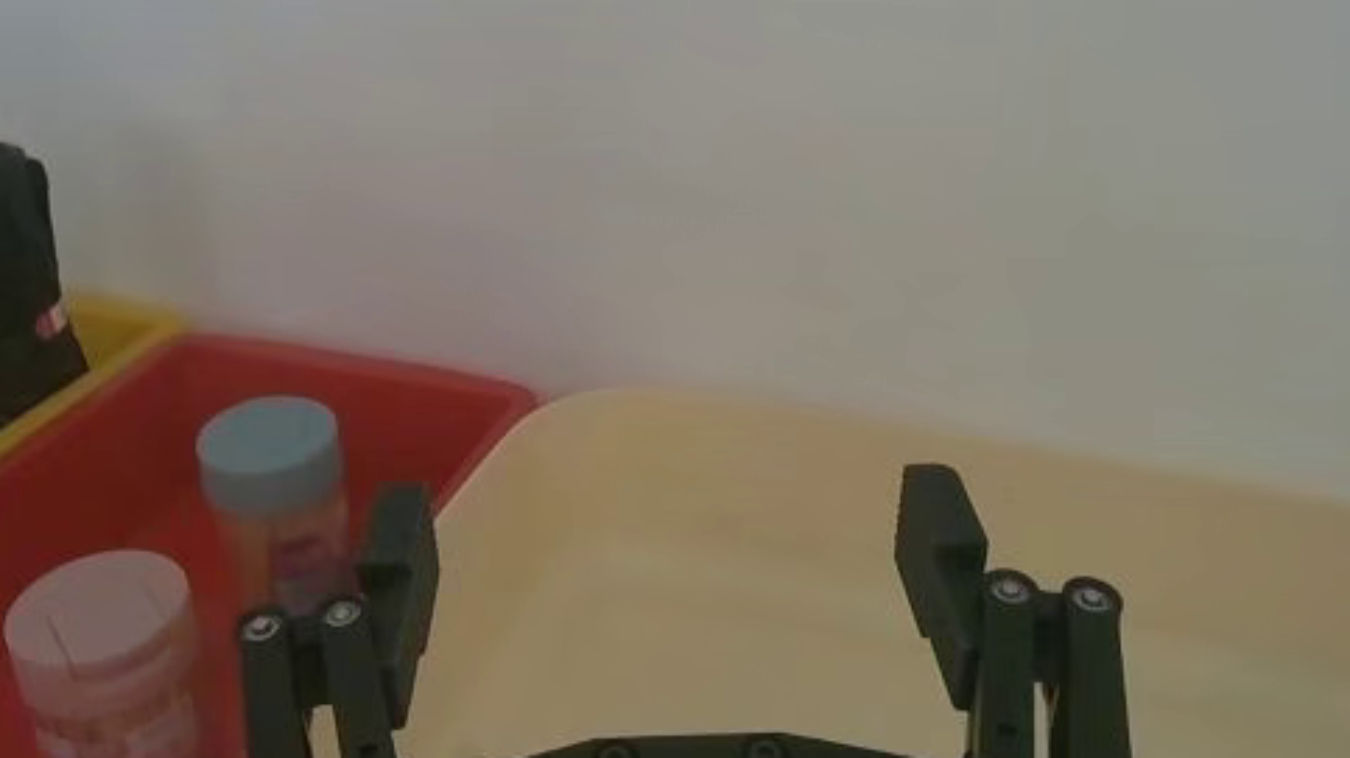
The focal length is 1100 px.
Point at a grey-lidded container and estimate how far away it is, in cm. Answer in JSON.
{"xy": [272, 457], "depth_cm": 38.1}
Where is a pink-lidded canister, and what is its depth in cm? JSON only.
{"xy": [104, 639], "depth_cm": 30.1}
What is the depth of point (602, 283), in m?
0.447
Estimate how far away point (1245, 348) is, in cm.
36.1
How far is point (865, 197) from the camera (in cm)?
39.0
